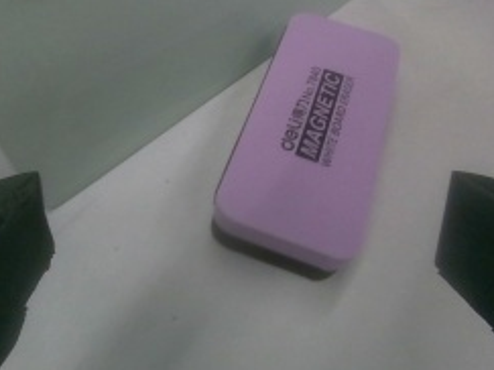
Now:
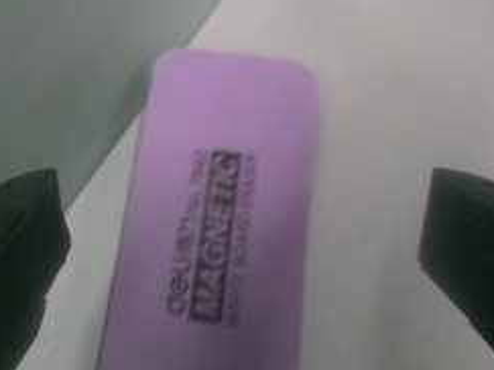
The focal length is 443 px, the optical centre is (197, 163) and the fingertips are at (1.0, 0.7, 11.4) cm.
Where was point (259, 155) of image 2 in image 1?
[356, 78]
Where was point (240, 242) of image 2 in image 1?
[337, 121]
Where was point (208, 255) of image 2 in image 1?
[314, 123]
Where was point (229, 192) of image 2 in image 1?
[332, 93]
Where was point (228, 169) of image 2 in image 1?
[334, 81]
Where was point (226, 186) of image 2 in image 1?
[331, 89]
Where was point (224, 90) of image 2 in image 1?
[336, 41]
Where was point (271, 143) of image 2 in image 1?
[365, 74]
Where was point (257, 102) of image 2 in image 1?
[358, 51]
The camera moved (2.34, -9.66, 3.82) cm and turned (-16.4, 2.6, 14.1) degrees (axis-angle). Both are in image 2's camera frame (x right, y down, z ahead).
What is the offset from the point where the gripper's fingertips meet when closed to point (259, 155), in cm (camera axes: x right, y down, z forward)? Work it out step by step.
Match in image 1: (356, 78)
Lens distortion: small
Without the rotation = (356, 78) rotated by (16.4, -2.6, -14.1) degrees = (306, -101)
Disparity in y = -101 - 155 = -256 px
Pixels from centre = -101 - 163 = -264 px
Depth = (focal length * move down - pixels from centre * move ahead) / disparity = (443 * (-9.66) - (-264) * 3.82) / (-256) = (-4279.38 - (-1008.48)) / (-256) = -3270.9 / (-256) = 12.8 cm
Right of the camera = (x - centre x) * depth / focal length = (259 - 197) * 12.8 / 443 = 1.8 cm
Down from the camera = (y - centre y) * depth / focal length = (155 - 163) * 12.8 / 443 = -0.2 cm
From the fingertips = (right, down, depth) - fingertips = (1.8, -0.2, 12.8) - (1.0, 0.7, 11.4) = (0.8, -0.9, 1.4) cm
Would closing now pinch that exact spot? no
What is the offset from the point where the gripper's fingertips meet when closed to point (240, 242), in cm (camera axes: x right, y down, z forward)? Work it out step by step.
Match in image 1: (337, 121)
Lens distortion: small
Without the rotation = (337, 121) rotated by (16.4, -2.6, -14.1) degrees = (294, -46)
Disparity in y = -46 - 242 = -288 px
Pixels from centre = -46 - 163 = -209 px
Depth = (focal length * move down - pixels from centre * move ahead) / disparity = (443 * (-9.66) - (-209) * 3.82) / (-288) = (-4279.38 - (-798.38)) / (-288) = -3481 / (-288) = 12.1 cm
Right of the camera = (x - centre x) * depth / focal length = (240 - 197) * 12.1 / 443 = 1.2 cm
Down from the camera = (y - centre y) * depth / focal length = (242 - 163) * 12.1 / 443 = 2.2 cm
From the fingertips = (right, down, depth) - fingertips = (1.2, 2.2, 12.1) - (1.0, 0.7, 11.4) = (0.2, 1.5, 0.7) cm
Would closing now pinch that exact spot? maybe
